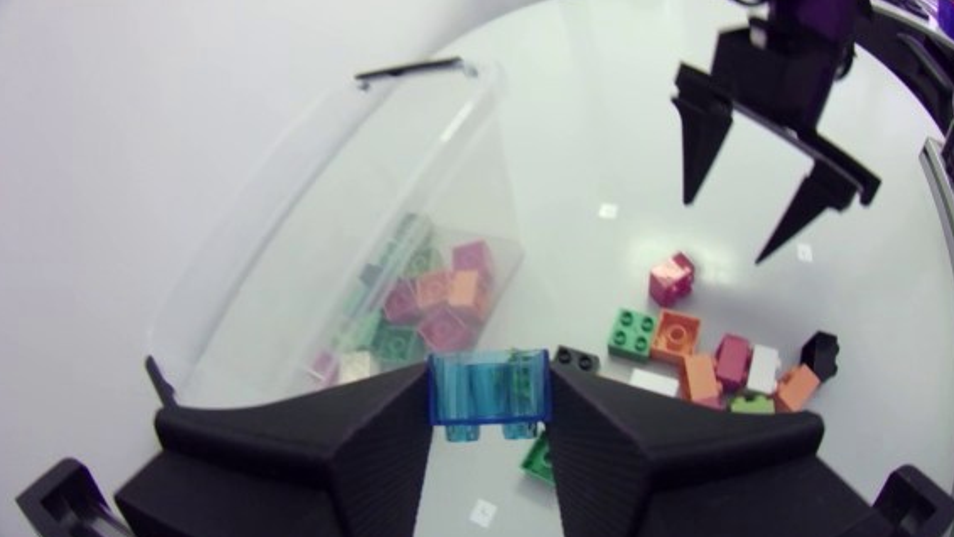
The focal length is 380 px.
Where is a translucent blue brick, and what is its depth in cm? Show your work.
Pixel: (488, 384)
Edge pixels: (487, 353), (490, 423)
Size in the image = sqrt((490 - 487)^2 + (423 - 353)^2) = 70 px
Real size ≈ 1.9 cm
Depth = focal length * real size / size in the image = 380 * 1.9 / 70 = 10.3 cm
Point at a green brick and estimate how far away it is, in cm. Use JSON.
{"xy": [634, 323], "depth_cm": 26.2}
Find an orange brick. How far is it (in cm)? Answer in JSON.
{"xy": [679, 328], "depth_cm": 24.6}
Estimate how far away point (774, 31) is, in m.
0.132
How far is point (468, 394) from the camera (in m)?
0.096
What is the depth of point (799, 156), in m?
0.307
